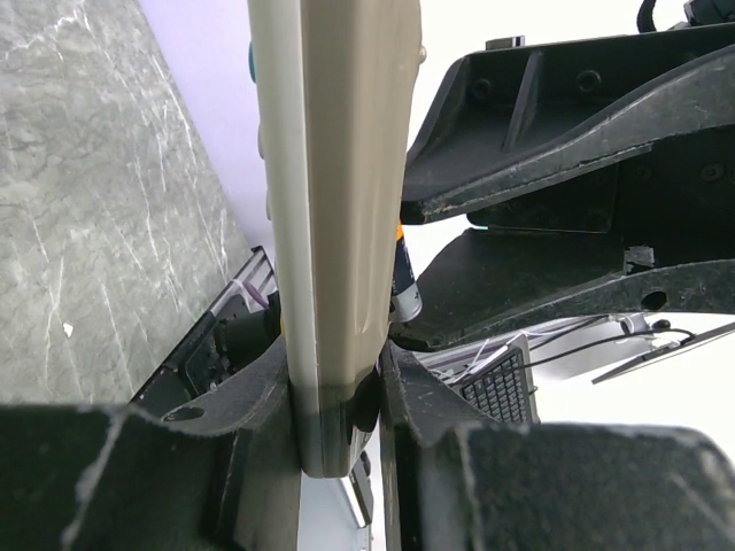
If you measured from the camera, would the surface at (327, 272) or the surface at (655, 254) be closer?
surface at (327, 272)

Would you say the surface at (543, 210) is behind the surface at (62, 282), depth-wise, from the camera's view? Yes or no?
No

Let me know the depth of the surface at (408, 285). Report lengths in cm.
11.8

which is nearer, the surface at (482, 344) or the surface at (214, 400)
surface at (214, 400)

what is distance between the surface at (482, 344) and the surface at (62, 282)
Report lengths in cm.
63.2

